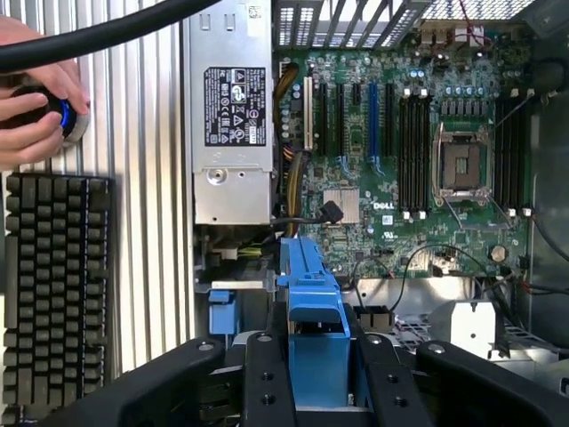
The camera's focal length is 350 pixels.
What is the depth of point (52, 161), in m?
0.451
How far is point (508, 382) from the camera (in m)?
0.086
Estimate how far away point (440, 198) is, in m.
0.448
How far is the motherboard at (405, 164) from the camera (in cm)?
44.6
